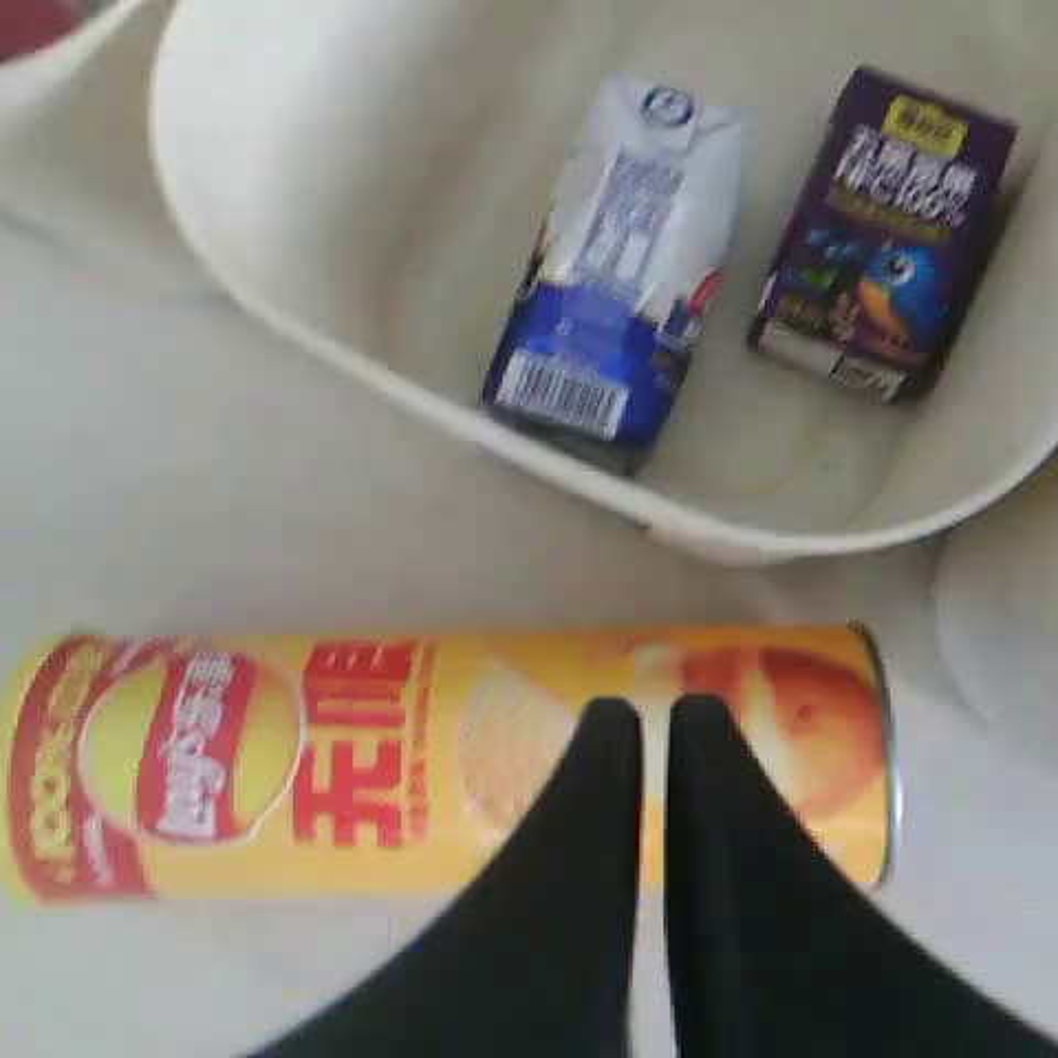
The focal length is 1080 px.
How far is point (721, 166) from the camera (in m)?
0.289
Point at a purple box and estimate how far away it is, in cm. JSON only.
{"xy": [882, 252], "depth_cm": 29.1}
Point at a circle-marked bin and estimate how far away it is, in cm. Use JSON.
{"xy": [358, 153], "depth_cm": 27.4}
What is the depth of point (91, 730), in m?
0.251
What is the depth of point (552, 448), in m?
0.274
